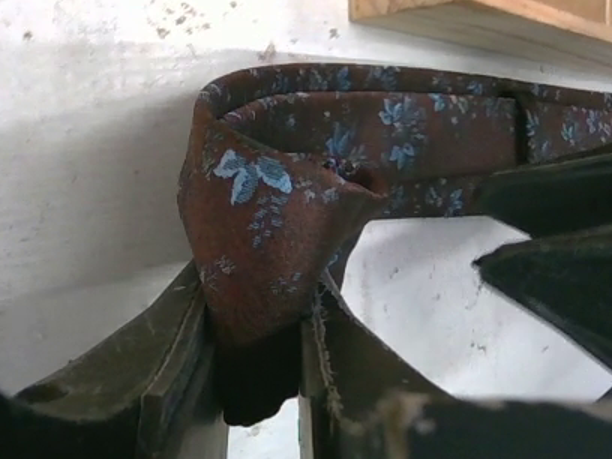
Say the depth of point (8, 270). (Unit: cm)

Approx. 15.5 centimetres.

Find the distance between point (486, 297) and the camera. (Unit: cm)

Approx. 31.4 centimetres.

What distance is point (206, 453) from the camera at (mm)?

Approx. 97 millimetres.

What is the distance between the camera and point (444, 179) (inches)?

Approx. 10.2 inches.

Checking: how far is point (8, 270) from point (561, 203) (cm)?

Approx. 17.7 centimetres.

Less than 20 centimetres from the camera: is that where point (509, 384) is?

Nope.

